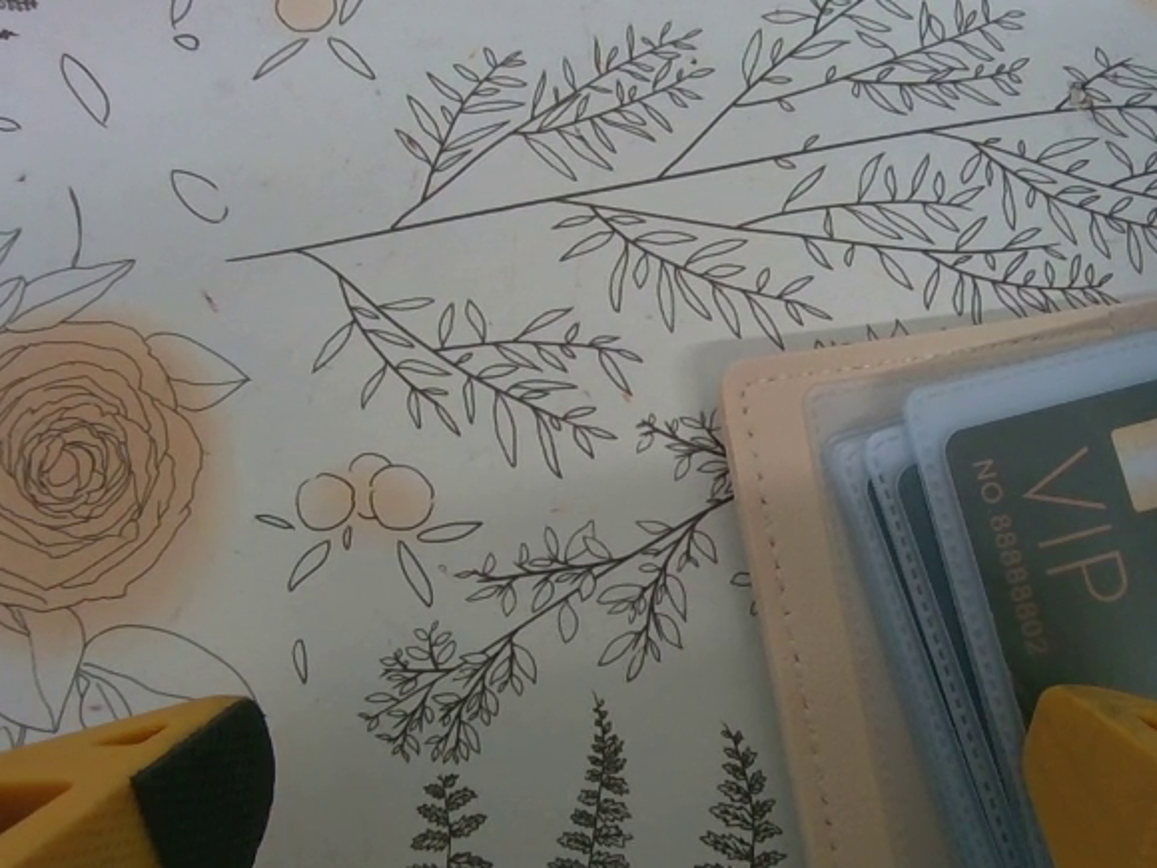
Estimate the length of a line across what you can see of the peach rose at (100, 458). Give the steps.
True span ≈ 3.9 cm
Edge pixels: (100, 324), (100, 597)
Span in pixels = 597 − 324 = 273 px
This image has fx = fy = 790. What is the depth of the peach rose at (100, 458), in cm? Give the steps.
Distance from the camera = focal length × true span / span in pixels = 790 × 3.9 / 273 = 11.3 cm
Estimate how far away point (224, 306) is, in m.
0.114
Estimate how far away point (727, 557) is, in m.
0.110
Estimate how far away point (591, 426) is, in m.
0.112
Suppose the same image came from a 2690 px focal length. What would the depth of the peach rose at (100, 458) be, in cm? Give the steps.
Distance from the camera = focal length × true span / span in pixels = 2690 × 3.9 / 273 = 38.4 cm
